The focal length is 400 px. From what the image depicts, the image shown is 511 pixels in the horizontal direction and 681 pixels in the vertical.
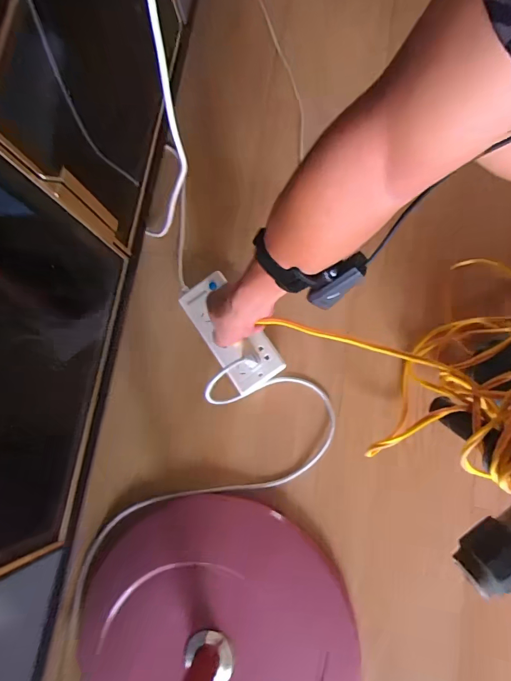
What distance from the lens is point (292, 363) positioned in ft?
2.04

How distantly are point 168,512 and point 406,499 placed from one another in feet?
1.14

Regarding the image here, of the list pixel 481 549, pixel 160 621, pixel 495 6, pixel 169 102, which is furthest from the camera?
pixel 160 621

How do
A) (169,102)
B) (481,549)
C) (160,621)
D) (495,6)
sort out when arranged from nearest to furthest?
(495,6)
(481,549)
(169,102)
(160,621)

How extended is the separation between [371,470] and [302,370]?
182 mm

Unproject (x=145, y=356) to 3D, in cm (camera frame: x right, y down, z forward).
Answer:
(-19.2, 2.9, 70.0)

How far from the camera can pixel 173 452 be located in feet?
2.19

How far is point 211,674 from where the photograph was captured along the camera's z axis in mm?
497

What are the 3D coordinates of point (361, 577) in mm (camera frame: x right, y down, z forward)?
(175, 391, 662)

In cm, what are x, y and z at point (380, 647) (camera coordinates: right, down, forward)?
(17.9, 44.1, 57.6)

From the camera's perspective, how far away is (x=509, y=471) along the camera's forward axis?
0.40 m

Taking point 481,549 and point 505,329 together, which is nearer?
point 481,549

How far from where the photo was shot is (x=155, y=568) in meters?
0.56

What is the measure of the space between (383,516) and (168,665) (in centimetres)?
34.8

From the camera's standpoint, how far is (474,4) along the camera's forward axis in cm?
18.3

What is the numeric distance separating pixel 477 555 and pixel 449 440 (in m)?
0.27

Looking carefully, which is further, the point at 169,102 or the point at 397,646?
the point at 397,646

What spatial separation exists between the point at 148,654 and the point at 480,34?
0.70 m

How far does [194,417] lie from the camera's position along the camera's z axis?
0.70 meters

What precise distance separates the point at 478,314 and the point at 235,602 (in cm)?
54.1

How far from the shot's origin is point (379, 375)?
23.94 inches

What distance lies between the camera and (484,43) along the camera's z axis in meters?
0.18

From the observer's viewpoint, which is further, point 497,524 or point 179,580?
point 179,580
